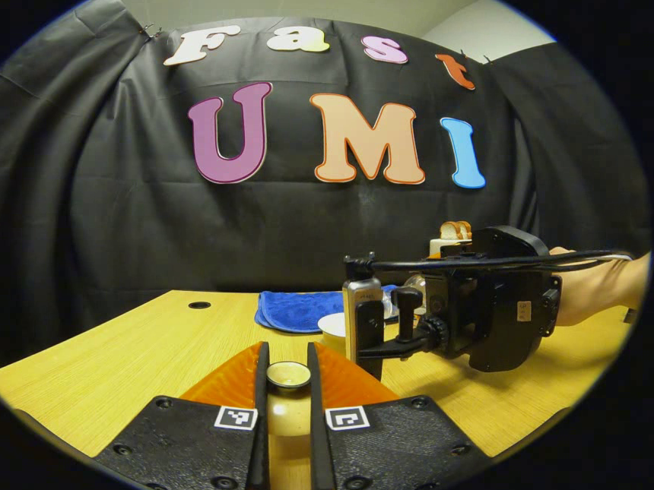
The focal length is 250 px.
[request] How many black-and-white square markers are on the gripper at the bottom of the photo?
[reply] Two
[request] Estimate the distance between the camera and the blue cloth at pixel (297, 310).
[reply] Approximately 16.8 in
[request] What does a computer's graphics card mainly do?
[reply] It renders images for the display
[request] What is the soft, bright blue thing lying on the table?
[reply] A folded cloth or towel
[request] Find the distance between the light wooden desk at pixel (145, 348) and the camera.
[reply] Approximately 9.6 in
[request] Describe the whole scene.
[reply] A gripper with black and orange fingers reaches over a light wooden table, with a small round object between its jaws. On the right, a person's arm extends toward another black device, near a blue cloth. Behind the table hangs a black curtain with colourful letters spelling "Fast UMI".
